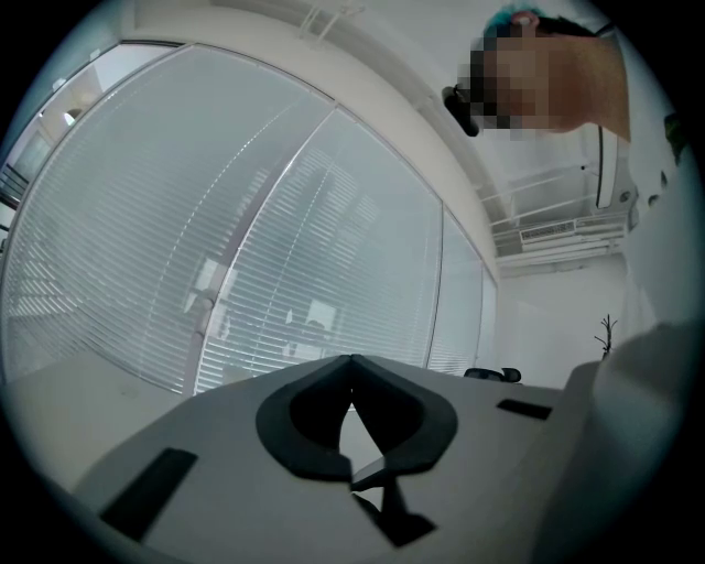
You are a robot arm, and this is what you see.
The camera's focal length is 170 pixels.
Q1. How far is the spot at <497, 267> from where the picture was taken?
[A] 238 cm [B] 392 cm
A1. A

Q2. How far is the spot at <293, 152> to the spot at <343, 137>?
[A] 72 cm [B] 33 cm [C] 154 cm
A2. B

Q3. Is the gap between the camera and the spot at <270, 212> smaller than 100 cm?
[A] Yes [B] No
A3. A

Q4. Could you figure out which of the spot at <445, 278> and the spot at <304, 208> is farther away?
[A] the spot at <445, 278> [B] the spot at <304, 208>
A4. A

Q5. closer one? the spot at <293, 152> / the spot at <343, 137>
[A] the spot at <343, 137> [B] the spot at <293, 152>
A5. B

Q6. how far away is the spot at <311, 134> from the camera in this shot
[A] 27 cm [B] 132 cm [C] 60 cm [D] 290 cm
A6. C

